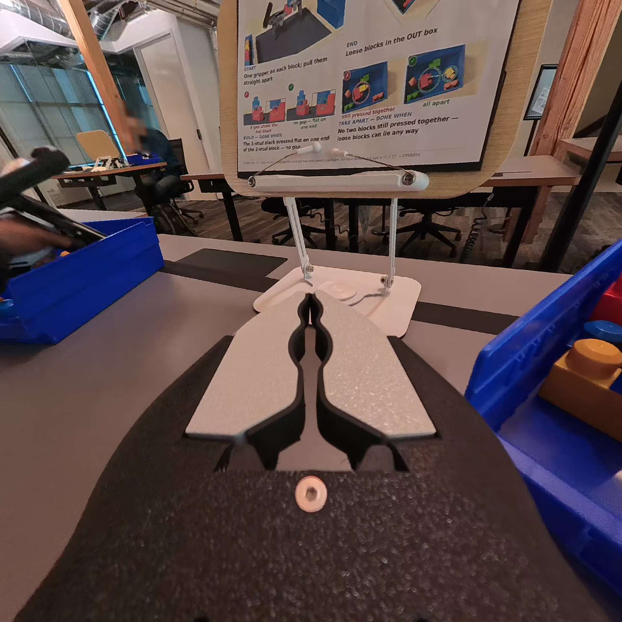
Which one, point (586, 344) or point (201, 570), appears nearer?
point (201, 570)

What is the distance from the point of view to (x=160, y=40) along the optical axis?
4113 millimetres

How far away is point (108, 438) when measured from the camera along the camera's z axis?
0.776 ft

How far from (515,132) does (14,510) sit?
486mm

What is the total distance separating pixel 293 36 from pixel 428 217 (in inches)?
82.36

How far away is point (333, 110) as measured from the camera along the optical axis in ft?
0.906

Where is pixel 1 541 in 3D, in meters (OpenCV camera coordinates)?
(-0.211, 0.158, 0.178)

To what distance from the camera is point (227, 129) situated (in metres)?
0.352

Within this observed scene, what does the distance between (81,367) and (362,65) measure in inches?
18.05

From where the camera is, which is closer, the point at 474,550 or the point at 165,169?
the point at 474,550

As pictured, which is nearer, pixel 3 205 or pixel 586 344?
pixel 586 344

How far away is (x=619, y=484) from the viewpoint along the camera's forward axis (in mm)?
171

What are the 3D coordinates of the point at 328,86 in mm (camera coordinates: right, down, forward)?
(18, -235, 274)

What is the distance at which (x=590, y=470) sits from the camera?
17.9 cm

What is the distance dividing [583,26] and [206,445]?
269.2 centimetres

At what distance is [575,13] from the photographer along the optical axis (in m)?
1.510

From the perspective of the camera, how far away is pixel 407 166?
252 millimetres

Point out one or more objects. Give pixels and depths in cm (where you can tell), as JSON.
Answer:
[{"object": "grey table", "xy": [118, 353], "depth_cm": 33.7}, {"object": "white stand", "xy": [339, 296]}, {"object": "orange block", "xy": [585, 373], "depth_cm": 19.5}]
